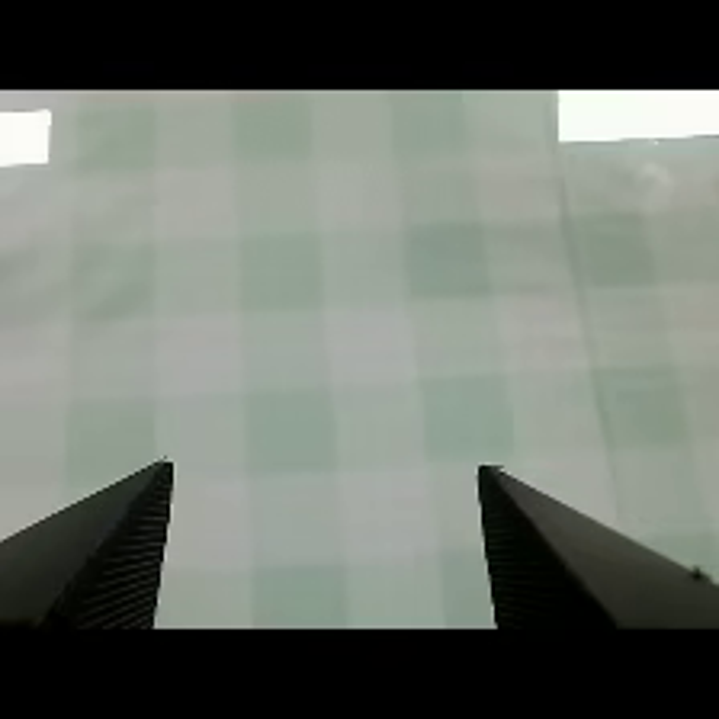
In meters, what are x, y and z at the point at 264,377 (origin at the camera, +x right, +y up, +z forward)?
(-0.032, -0.002, 0.350)

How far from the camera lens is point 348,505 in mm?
331

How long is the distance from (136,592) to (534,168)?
33.3 centimetres

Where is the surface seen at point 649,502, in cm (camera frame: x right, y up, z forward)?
(13.5, -5.6, 33.1)

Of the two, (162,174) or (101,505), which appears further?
(162,174)

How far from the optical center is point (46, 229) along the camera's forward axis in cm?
37.2

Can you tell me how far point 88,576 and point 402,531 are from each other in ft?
0.83

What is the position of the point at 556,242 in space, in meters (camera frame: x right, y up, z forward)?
(0.106, 0.062, 0.370)

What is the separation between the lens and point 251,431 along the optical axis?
13.46 inches

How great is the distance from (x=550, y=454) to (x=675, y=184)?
0.15 metres

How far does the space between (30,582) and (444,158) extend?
34.2 cm

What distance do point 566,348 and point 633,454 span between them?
0.182 ft

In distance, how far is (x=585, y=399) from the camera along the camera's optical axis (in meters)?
0.35

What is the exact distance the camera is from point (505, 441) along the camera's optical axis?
13.38 inches

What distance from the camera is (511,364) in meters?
0.35

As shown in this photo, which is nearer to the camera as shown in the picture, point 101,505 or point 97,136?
point 101,505

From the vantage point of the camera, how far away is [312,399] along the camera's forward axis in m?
0.35

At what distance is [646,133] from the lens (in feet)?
1.27

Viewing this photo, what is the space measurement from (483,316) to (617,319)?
62 mm

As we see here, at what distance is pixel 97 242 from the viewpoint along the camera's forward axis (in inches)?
14.57
